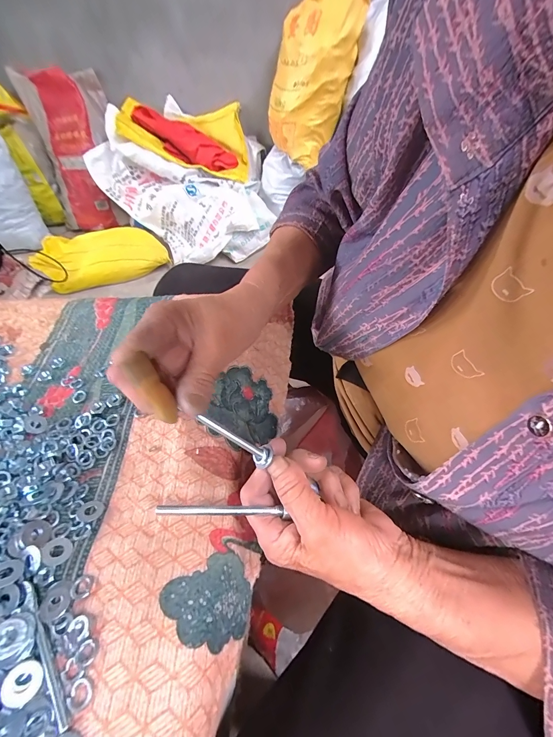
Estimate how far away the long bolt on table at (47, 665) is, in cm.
18.6
